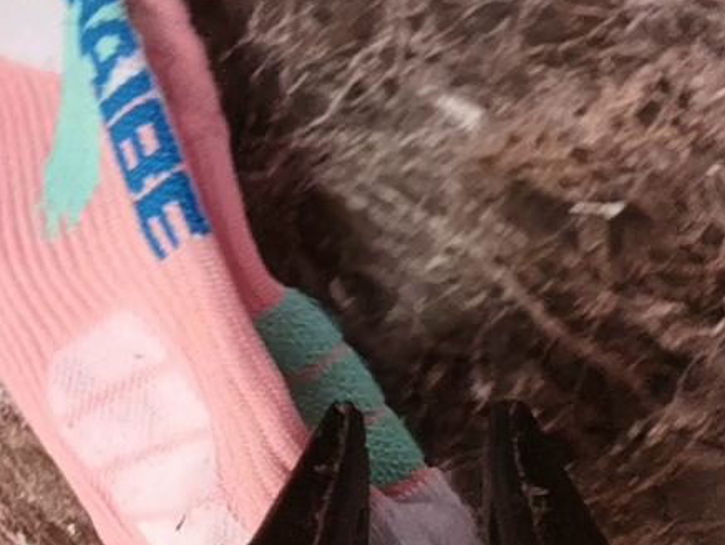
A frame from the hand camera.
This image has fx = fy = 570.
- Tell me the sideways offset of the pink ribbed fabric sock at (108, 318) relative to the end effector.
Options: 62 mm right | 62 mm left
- 62 mm left
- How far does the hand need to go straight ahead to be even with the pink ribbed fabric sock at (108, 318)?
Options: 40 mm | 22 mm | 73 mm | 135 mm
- 22 mm
